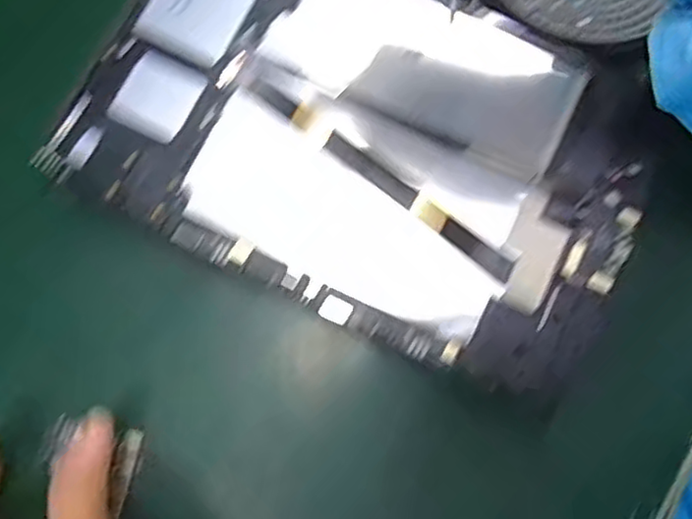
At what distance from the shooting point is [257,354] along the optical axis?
33.6cm

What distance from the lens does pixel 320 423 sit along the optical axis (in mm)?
331

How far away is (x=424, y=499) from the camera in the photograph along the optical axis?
32.2 centimetres

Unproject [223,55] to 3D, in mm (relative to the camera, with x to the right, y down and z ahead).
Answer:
(-54, -90, 305)

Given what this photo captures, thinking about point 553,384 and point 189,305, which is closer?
point 553,384

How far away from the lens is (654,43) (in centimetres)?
24.0

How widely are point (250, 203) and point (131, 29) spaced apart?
0.097 meters

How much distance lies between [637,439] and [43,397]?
10.29 inches

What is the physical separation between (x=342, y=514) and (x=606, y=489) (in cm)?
11.7

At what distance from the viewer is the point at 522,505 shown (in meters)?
0.312

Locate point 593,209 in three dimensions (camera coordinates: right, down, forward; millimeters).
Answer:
(106, -21, 293)

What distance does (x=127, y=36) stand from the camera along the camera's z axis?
311 millimetres

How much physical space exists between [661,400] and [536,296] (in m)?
0.081

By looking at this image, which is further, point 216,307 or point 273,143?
point 216,307

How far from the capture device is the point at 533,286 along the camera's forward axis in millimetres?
290

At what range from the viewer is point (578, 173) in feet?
0.967

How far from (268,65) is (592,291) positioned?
0.561 ft

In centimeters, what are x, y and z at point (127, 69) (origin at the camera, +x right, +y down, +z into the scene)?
(-9.7, -8.4, 31.0)

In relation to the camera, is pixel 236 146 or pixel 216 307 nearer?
pixel 236 146

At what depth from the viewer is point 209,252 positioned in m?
0.296
